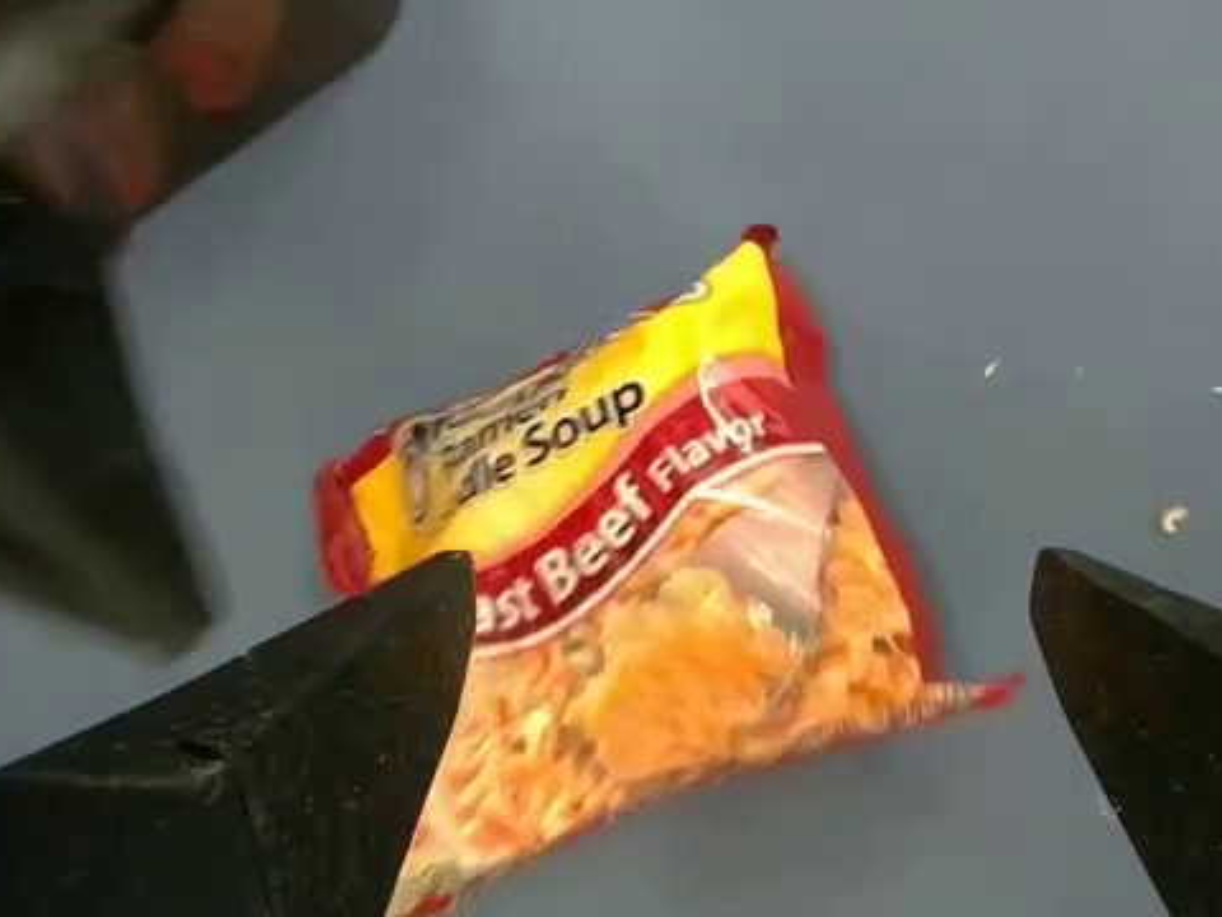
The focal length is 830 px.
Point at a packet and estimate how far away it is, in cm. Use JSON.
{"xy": [647, 599], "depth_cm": 15.4}
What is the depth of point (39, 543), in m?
0.140
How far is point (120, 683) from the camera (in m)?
0.259
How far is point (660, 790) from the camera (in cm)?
15.3
